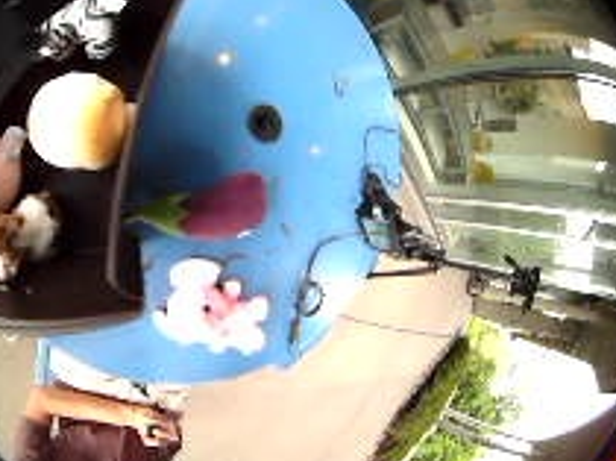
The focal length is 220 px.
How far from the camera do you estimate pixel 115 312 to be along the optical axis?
12.5 cm

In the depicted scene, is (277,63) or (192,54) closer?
(192,54)

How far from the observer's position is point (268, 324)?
461mm

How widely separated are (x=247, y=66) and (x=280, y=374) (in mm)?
1951

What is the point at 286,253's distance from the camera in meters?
0.46

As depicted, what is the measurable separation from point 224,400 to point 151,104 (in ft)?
6.26

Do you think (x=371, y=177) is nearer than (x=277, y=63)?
No

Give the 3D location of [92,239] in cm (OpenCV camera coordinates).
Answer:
(-28.8, 1.9, 21.2)

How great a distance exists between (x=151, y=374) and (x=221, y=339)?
0.17 meters

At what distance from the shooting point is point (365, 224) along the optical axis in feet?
1.98

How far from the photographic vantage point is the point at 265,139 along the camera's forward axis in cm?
37.5

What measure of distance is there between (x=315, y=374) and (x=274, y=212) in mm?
1942

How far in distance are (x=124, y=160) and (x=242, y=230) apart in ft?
0.67

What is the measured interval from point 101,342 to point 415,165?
224.5 centimetres

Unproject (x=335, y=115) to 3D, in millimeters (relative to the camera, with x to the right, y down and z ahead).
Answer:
(75, -273, 496)

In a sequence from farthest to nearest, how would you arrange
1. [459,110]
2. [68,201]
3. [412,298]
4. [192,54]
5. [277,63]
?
1. [412,298]
2. [459,110]
3. [277,63]
4. [192,54]
5. [68,201]

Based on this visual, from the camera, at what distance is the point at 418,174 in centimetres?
194.7

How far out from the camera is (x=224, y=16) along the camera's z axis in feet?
0.90

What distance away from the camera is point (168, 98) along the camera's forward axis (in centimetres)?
25.5

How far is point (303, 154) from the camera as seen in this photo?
17.54 inches

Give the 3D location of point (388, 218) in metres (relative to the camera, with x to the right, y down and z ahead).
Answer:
(0.193, -0.026, 0.522)

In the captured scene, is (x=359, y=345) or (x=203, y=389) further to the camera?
(x=359, y=345)

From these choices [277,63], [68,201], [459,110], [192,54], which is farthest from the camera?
[459,110]
